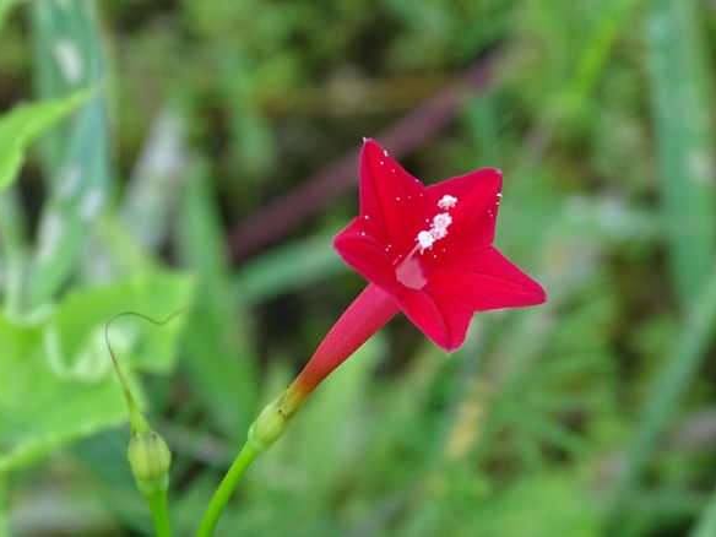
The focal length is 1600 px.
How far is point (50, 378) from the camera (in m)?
0.211
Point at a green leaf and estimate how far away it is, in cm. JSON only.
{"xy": [43, 368], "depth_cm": 21.3}
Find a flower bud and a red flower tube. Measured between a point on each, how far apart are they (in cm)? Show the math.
Flower bud: at (148, 461), depth: about 15.4 cm
Red flower tube: at (418, 262), depth: about 17.4 cm
Difference across the image: about 3.3 cm
Depth difference = 17.4 - 15.4 = 2.0 cm
Distance = sqrt(difference across the image^2 + depth difference^2) = sqrt(3.3^2 + 2.0^2) = 3.9 cm
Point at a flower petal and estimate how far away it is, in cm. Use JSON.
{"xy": [484, 281], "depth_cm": 16.5}
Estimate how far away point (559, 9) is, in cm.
30.1
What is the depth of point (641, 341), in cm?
31.3
